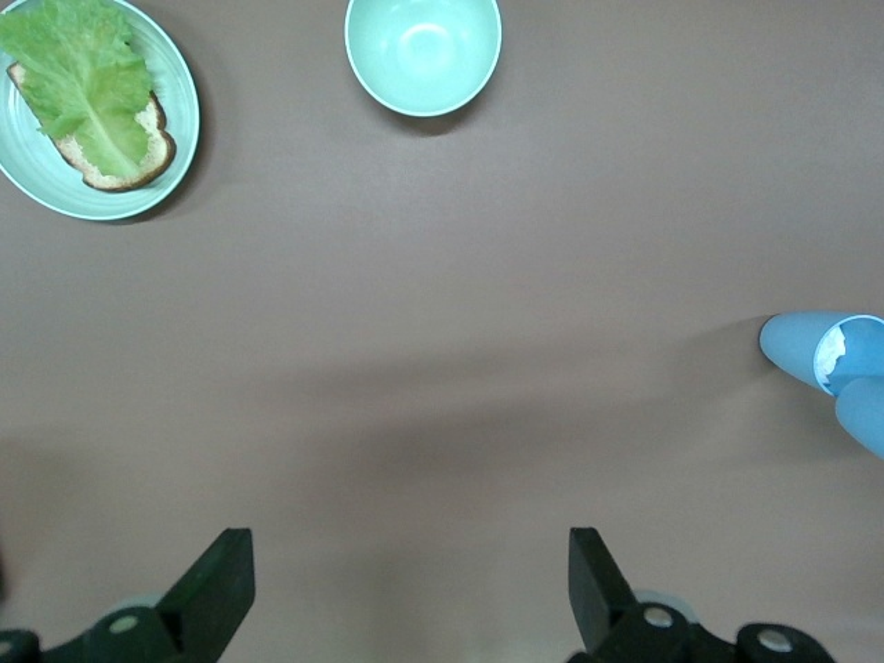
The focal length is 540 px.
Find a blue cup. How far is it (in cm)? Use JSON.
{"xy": [811, 355], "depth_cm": 49.3}
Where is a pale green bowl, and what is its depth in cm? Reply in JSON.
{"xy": [421, 55], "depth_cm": 50.4}
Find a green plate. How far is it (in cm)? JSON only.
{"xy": [32, 162], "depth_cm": 50.4}
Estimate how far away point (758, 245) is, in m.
0.560
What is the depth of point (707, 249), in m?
0.558
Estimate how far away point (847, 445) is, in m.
0.608
